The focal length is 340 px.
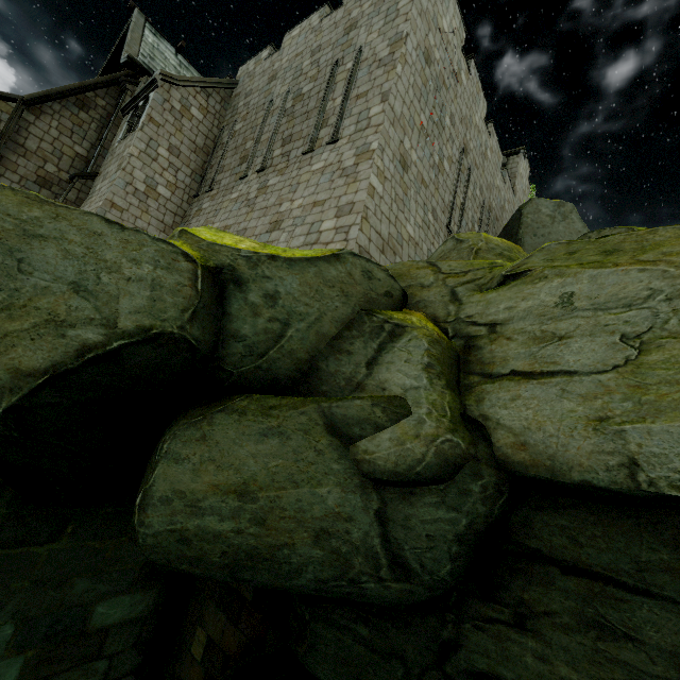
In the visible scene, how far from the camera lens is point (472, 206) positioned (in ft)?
47.0

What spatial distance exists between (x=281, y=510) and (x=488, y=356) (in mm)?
2682

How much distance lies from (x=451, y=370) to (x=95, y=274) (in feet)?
11.7

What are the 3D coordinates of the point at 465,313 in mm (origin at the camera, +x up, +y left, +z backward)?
(330, -1596, -4309)

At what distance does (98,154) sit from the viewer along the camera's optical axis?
1473cm

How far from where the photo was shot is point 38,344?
2.68m

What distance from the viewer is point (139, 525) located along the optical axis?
3006 mm

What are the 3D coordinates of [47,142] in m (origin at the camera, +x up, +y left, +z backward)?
(8.01, 11.89, -13.81)

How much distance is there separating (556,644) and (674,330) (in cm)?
287

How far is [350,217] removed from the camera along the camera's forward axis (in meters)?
7.45

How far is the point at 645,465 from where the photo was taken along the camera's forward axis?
7.20 ft

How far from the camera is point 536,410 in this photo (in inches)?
118

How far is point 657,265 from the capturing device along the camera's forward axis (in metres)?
2.92

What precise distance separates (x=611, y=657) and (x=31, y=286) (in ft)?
18.5

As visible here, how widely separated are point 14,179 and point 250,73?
1048 centimetres

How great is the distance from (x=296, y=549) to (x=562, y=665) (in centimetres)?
251

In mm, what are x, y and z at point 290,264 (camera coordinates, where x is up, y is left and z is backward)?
(875, 569, -3918)

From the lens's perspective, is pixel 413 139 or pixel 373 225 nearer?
pixel 373 225

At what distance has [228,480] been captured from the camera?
314cm

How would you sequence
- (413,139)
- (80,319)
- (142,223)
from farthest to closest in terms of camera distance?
(142,223), (413,139), (80,319)

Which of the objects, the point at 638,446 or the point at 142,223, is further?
the point at 142,223

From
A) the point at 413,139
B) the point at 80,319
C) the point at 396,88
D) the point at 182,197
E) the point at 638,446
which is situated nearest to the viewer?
the point at 638,446

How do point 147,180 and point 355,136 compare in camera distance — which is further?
point 147,180
